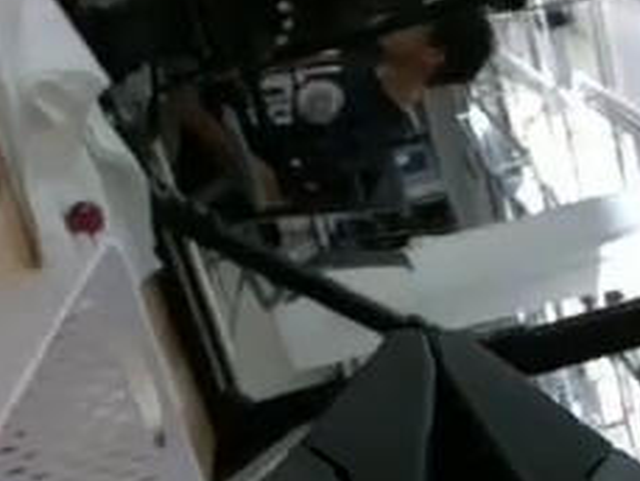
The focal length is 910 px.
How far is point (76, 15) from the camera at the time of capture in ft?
2.28

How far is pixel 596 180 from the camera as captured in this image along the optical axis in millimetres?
4543

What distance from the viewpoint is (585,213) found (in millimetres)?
4414

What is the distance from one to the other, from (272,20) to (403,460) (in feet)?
2.12

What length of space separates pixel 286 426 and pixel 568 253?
3.77 m

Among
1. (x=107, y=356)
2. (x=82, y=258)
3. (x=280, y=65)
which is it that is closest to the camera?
(x=82, y=258)

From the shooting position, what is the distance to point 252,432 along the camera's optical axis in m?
0.84

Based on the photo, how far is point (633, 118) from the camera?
14.712ft

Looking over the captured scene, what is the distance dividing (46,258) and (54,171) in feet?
0.20

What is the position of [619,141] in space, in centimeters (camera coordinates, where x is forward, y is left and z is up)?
(453.0, -152.3, 50.5)

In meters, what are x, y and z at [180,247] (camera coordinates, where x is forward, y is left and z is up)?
(0.812, 0.123, -0.006)

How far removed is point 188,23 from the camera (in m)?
0.73

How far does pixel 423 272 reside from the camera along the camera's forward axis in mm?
4398

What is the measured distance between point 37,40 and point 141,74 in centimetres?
18.7

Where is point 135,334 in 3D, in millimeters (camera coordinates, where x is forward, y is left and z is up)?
(396, 79, -40)

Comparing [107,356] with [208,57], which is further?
[208,57]

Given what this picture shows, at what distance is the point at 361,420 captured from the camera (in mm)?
80

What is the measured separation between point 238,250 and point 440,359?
0.69m

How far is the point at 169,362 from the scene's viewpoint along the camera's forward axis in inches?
30.03

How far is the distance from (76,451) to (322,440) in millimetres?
359

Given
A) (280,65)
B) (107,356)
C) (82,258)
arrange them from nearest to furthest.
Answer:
(82,258)
(107,356)
(280,65)

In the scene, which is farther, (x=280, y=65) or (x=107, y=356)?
(x=280, y=65)
